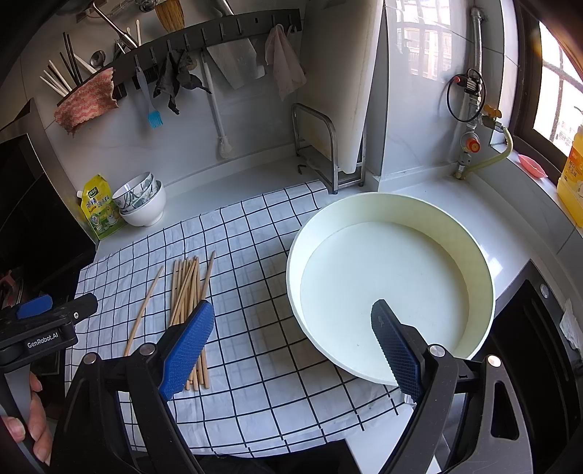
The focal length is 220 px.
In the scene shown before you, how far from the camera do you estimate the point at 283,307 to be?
322 millimetres

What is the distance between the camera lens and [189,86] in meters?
0.325

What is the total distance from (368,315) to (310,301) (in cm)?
8.0

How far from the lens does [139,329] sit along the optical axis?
31.2 cm

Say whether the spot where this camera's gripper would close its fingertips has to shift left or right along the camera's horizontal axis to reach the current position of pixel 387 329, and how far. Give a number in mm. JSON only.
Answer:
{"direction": "right", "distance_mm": 41}

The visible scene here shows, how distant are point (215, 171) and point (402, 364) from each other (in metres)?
0.613

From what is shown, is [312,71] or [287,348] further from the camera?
[312,71]

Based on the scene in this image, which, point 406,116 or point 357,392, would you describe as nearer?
point 357,392

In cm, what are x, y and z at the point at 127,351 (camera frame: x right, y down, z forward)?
(-28.7, 17.9, 28.1)

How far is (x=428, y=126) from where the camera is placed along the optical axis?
0.376 m

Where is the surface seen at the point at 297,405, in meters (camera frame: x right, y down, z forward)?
(0.006, 0.191, 0.227)

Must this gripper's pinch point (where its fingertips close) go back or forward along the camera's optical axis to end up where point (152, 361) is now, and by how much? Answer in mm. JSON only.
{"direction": "back", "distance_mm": 67}

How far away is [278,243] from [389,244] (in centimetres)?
19.3

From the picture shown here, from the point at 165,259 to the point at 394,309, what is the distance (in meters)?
0.428

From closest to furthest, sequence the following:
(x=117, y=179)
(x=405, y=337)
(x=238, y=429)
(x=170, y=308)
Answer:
(x=405, y=337)
(x=238, y=429)
(x=170, y=308)
(x=117, y=179)

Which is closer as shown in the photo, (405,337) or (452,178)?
(405,337)

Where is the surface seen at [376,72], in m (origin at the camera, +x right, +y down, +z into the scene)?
(0.149, -0.311, 0.285)

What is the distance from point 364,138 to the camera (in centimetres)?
39.4

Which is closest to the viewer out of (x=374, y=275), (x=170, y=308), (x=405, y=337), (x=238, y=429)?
(x=405, y=337)

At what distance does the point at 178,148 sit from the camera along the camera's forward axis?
0.486 meters

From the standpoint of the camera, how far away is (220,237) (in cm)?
43.0

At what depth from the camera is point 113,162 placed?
42.3 cm

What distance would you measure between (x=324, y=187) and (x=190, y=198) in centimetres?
34.9

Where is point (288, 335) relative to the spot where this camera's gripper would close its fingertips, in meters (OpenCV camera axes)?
(-0.007, 0.082, 0.165)

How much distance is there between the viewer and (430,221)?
1.069 ft

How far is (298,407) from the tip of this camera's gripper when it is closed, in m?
0.184

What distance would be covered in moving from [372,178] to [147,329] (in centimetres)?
53.3
